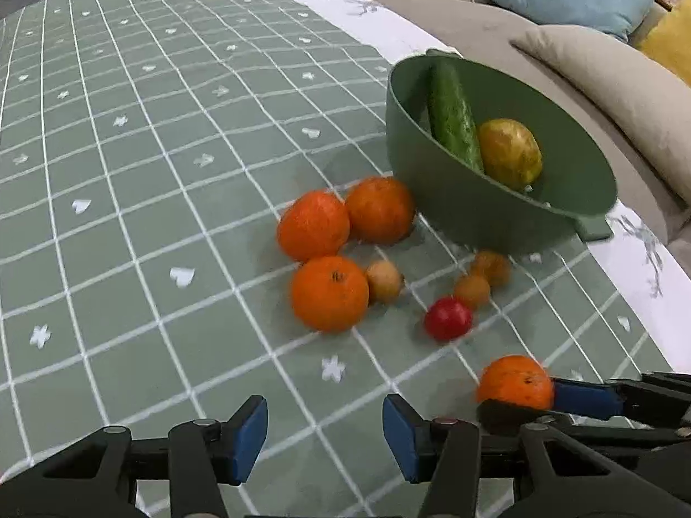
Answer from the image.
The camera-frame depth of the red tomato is 23.3 cm.
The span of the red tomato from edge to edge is 2.7 cm.
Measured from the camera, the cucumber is 28.0 cm away.
